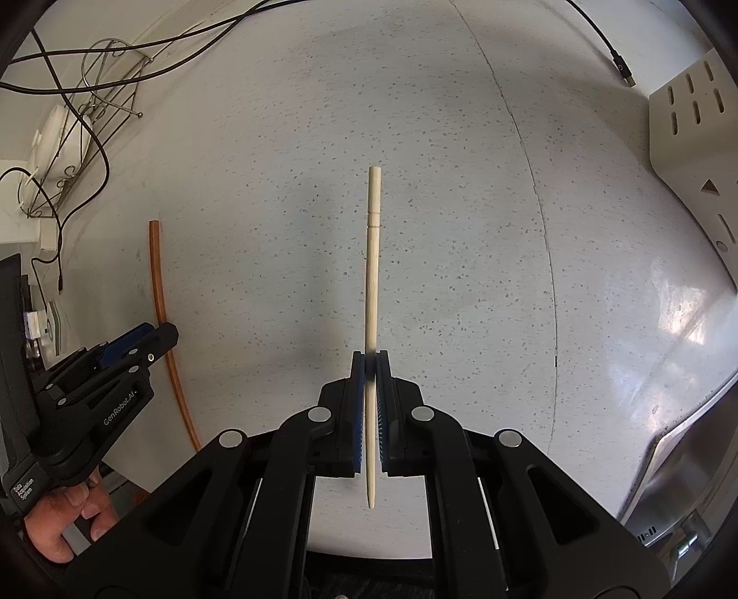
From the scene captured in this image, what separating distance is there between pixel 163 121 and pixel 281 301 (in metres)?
0.207

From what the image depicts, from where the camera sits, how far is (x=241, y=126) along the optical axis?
0.156 meters

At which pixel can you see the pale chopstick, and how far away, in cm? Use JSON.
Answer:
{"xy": [372, 258], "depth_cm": 11.5}

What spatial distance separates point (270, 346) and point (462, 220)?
134mm

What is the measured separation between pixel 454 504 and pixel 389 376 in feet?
0.193

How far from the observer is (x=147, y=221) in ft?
0.600

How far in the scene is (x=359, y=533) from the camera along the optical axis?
0.177 meters

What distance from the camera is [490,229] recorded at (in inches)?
5.30

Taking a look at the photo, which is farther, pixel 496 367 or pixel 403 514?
pixel 403 514

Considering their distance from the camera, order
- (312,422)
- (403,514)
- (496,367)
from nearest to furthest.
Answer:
(312,422) < (496,367) < (403,514)

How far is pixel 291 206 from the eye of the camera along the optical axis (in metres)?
0.155

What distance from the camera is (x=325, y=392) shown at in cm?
9.4

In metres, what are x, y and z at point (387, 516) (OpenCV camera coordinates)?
(0.016, 0.176, 0.169)

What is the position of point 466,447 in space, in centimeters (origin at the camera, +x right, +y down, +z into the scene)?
(2.6, 4.1, 6.3)

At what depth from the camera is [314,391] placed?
0.542 feet

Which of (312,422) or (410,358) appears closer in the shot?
(312,422)

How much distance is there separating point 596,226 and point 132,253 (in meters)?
0.353

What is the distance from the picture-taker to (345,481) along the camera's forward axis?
0.171 m
